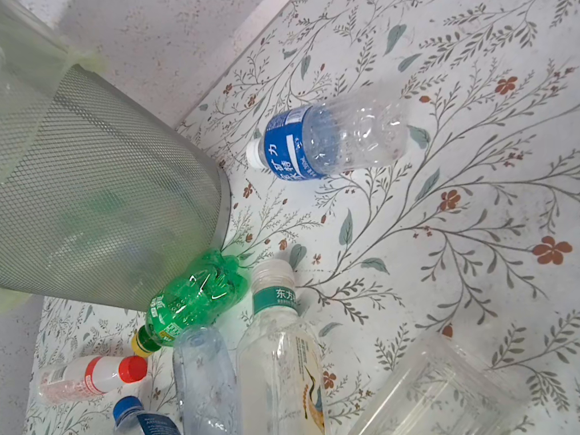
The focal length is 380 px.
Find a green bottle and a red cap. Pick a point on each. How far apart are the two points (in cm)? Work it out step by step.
Green bottle: pixel (206, 290), depth ~ 39.3 cm
Red cap: pixel (135, 366), depth ~ 48.6 cm
Offset across the image ~ 14.8 cm
Depth offset = 48.6 - 39.3 = 9.3 cm
Total distance = sqrt(offset across the image**2 + depth offset**2) = sqrt(14.8**2 + 9.3**2) = 17.5 cm
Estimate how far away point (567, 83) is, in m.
0.263
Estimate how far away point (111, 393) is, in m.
0.541
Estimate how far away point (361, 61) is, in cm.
40.2
